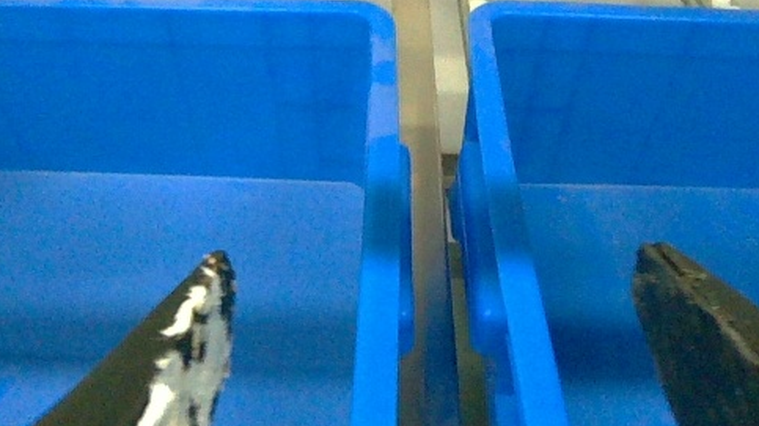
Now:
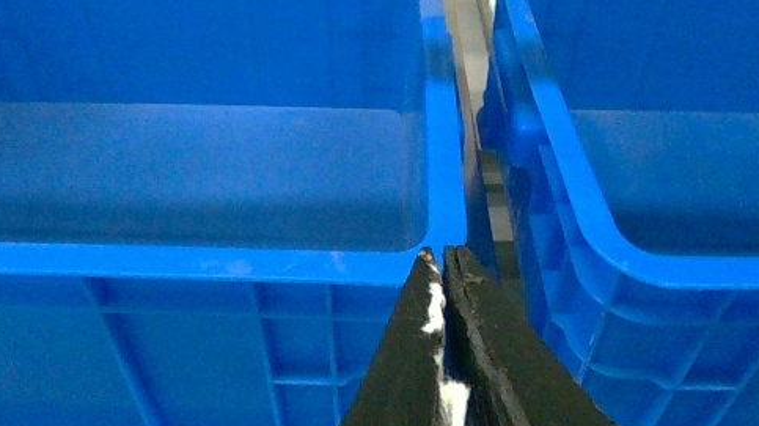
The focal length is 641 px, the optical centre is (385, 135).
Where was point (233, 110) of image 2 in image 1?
[170, 181]
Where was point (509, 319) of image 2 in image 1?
on the gripper
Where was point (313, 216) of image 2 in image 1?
[252, 328]
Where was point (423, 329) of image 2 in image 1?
on the gripper
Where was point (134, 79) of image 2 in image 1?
[54, 147]
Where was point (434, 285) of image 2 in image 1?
on the gripper
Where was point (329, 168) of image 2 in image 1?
[275, 262]
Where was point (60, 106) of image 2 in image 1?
out of view
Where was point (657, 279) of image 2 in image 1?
out of view
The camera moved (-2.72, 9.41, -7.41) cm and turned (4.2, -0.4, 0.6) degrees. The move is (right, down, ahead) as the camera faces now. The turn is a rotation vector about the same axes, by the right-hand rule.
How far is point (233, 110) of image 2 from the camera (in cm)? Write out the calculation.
Same point in image 1: (170, 181)
Lens distortion: small
Without the rotation = (170, 181) rotated by (-4.2, 0.4, -0.6) degrees = (174, 231)
Disparity in y = 231 − 110 = 121 px
Pixels from centre = 231 − 135 = 96 px
Depth = (focal length × move down − pixels from centre × move ahead) / disparity = (641 × 9.41 − 96 × (-7.41)) / 121 = (6031.81 − (-711.36)) / 121 = 6743.17 / 121 = 55.7 cm
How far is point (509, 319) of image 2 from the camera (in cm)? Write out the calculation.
Same point in image 1: it moves with the camera, so can't triangulate
Estimated depth ≈ 8.1 cm
